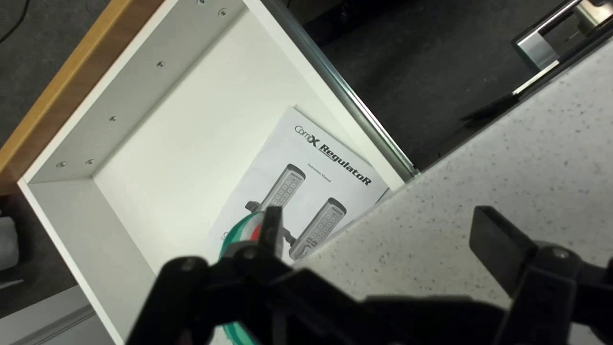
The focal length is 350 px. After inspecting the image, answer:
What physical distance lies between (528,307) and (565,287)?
0.016 metres

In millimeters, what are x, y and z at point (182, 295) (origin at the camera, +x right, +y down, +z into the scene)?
(-34, 33, 95)

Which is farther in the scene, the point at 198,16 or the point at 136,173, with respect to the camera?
the point at 136,173

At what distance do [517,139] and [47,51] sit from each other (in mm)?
1906

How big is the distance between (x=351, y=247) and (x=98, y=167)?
445 millimetres

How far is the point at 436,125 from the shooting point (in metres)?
1.038

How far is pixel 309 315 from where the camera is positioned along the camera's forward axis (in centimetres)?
8.3

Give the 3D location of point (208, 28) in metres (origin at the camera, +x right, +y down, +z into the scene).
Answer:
(-0.117, -0.170, 0.415)

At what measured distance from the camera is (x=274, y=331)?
9.9 centimetres

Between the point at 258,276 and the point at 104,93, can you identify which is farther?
the point at 104,93

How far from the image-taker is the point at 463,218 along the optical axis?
222mm

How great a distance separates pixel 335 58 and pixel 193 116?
75.4cm

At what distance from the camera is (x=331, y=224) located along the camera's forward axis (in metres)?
0.417

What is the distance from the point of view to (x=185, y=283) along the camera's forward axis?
0.327 ft

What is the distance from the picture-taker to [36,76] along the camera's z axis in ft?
5.182

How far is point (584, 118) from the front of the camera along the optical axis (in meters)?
0.196
